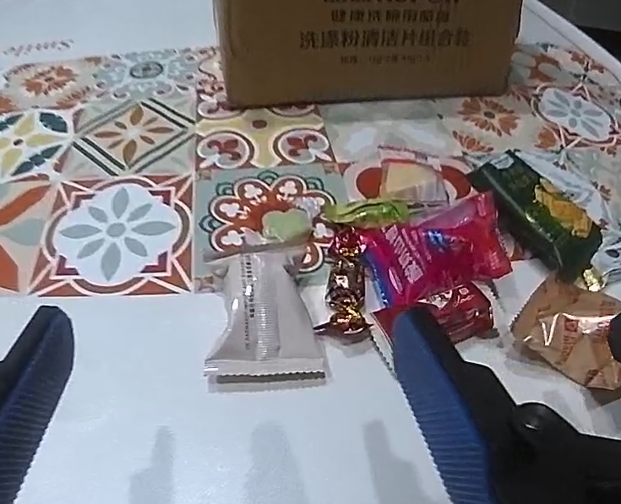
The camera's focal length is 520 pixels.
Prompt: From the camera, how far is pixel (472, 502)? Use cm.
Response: About 7.7 cm from the camera.

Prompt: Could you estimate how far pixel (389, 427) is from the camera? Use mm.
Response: 214 mm or so.

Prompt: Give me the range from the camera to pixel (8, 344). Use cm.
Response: The depth is 22.3 cm.

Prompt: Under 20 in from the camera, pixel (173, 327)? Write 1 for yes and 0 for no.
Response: 1

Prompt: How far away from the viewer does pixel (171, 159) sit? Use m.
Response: 0.328 m or so.

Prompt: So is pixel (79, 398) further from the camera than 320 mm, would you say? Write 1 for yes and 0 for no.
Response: 0

